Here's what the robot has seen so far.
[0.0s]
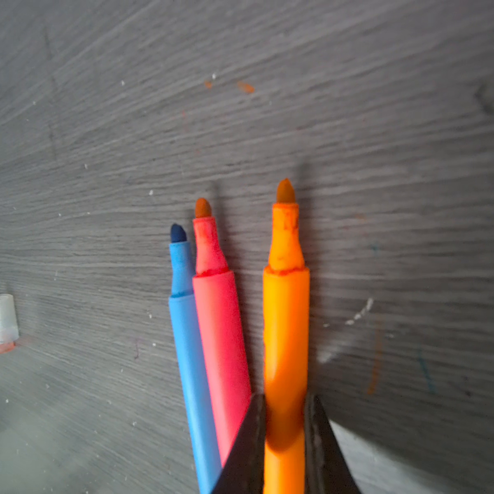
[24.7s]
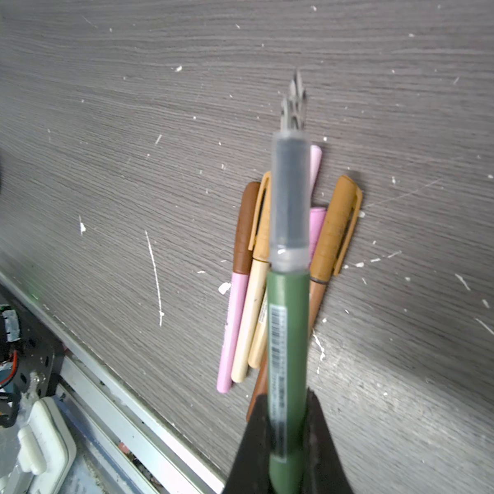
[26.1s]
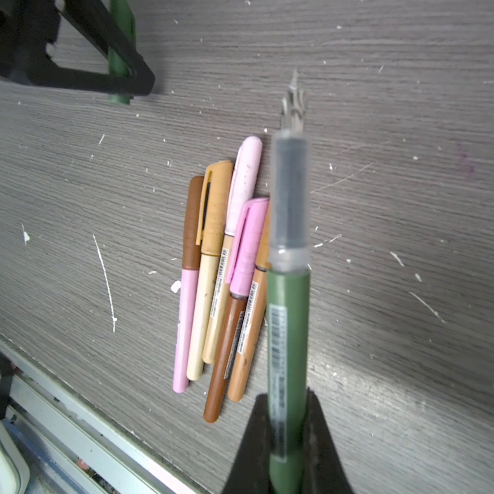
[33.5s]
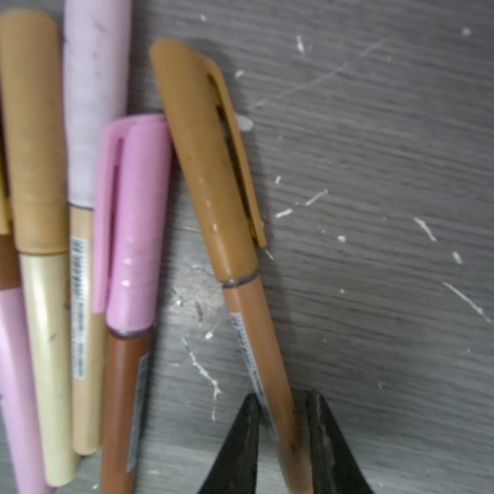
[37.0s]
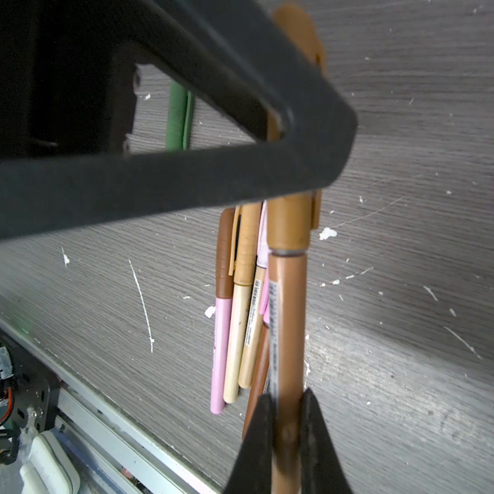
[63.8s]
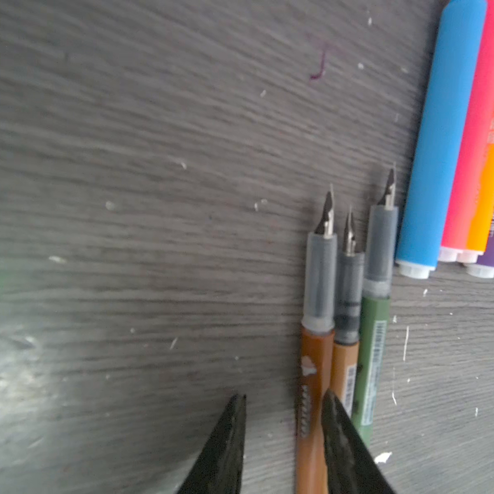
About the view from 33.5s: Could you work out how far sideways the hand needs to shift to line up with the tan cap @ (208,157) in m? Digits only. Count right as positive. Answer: -0.02
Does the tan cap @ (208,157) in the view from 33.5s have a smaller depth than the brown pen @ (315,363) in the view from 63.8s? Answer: Yes
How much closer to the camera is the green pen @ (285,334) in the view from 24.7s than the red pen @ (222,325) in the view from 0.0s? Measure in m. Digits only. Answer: 0.03
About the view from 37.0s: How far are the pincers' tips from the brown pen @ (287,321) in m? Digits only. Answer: 0.03
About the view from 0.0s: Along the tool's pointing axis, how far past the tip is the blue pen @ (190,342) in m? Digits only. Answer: 0.02
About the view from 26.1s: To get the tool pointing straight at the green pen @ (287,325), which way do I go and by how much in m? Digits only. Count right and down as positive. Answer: 0.00, -0.04
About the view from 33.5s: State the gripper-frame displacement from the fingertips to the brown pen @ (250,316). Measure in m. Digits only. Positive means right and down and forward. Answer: -0.01, -0.04, 0.00
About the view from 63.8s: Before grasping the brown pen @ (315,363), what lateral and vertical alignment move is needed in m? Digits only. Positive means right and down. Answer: 0.01, -0.01
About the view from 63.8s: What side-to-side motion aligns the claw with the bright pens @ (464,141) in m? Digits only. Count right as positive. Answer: 0.07
